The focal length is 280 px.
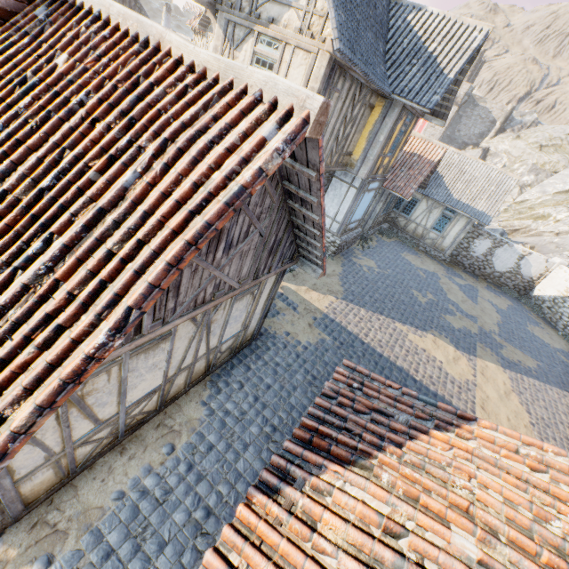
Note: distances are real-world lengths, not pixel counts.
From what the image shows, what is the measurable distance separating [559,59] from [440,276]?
105470 millimetres

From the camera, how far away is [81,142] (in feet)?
9.31

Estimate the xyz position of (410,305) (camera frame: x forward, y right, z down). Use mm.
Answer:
(13391, 5921, 983)

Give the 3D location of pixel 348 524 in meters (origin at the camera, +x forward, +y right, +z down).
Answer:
(2.44, 0.55, 2.05)

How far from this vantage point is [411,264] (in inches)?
698

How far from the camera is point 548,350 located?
48.4 ft

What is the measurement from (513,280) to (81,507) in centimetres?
2497

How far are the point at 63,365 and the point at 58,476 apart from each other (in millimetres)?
3602

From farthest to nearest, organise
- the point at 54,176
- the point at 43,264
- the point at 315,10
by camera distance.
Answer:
the point at 315,10 → the point at 54,176 → the point at 43,264

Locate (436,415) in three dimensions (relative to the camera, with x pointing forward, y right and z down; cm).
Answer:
(355, 190, 164)

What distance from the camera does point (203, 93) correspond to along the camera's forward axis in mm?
2820

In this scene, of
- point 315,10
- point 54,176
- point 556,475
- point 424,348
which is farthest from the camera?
point 424,348

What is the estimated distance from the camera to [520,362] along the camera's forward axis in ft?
41.9

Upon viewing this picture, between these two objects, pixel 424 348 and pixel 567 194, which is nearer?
pixel 424 348

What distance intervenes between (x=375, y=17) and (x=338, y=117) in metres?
3.82

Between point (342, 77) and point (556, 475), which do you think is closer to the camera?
point (556, 475)

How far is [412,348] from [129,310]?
1065cm

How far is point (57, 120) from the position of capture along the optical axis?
2932 millimetres

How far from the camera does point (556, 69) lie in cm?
7112

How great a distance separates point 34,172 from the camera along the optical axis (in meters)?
2.81

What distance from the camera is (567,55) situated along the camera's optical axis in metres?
76.1

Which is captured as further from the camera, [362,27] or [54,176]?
[362,27]

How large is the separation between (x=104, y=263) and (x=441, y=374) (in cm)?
1098
